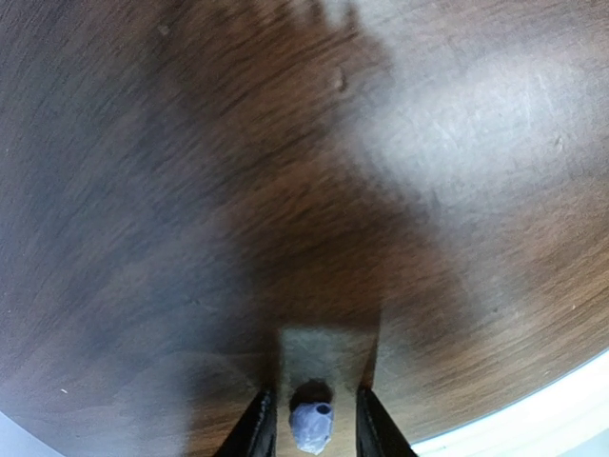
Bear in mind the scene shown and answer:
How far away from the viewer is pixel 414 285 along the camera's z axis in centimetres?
6.8

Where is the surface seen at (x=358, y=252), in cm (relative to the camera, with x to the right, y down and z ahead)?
(0.9, 0.3, 6.4)

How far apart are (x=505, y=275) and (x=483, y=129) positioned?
0.036 meters

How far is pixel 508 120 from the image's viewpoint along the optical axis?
0.048 m

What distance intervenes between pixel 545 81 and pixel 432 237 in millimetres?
39

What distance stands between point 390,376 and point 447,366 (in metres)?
0.017

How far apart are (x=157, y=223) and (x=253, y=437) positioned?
5.4cm

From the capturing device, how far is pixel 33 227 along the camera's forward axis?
6.3 centimetres

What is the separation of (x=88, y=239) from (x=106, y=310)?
0.024m

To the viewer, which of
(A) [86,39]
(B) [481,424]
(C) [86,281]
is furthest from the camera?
(B) [481,424]

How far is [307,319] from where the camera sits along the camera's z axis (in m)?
0.074

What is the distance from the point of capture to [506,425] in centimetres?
11.0

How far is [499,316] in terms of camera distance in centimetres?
7.4

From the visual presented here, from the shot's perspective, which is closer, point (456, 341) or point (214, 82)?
point (214, 82)

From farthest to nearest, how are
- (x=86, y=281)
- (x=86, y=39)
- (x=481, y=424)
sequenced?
1. (x=481, y=424)
2. (x=86, y=281)
3. (x=86, y=39)

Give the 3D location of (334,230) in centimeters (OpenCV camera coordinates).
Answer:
(0.4, -0.1, 6.2)

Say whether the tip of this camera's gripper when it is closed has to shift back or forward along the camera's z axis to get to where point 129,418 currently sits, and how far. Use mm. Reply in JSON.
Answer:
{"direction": "forward", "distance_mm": 23}

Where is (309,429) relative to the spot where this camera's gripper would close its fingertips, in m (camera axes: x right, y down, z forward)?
(-0.002, 0.007, -0.004)

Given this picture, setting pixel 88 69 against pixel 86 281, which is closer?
pixel 88 69

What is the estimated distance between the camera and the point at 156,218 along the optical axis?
6.1 cm

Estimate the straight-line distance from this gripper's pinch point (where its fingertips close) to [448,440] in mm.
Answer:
73

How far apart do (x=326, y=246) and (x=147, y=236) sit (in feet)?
0.127

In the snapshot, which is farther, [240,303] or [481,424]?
[481,424]

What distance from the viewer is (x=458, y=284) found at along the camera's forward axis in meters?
0.068

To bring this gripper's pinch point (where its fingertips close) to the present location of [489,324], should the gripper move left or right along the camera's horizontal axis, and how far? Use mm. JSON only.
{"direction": "right", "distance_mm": 46}

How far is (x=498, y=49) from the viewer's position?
42 millimetres

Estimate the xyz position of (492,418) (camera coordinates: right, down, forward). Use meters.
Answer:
(0.075, 0.075, 0.105)
